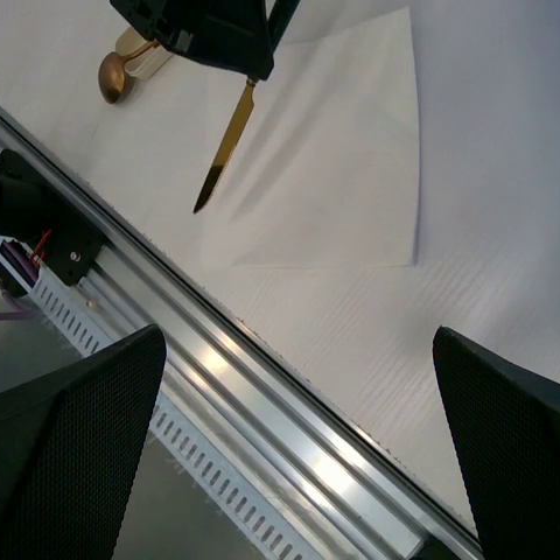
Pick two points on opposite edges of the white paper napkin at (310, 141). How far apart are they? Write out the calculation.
Actual size ≈ 19.7 cm
Edges: (310, 42), (310, 266)
Size in pixels = 266 − 42 = 224 px
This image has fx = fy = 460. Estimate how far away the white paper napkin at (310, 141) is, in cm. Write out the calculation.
Depth = focal length × actual size / size in pixels = 460 × 19.7 / 224 = 40.5 cm
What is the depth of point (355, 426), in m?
0.365
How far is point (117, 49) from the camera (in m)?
0.464
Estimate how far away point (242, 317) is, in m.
0.412
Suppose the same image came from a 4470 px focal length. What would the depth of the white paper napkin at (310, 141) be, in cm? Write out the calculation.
Depth = focal length × actual size / size in pixels = 4470 × 19.7 / 224 = 393.1 cm
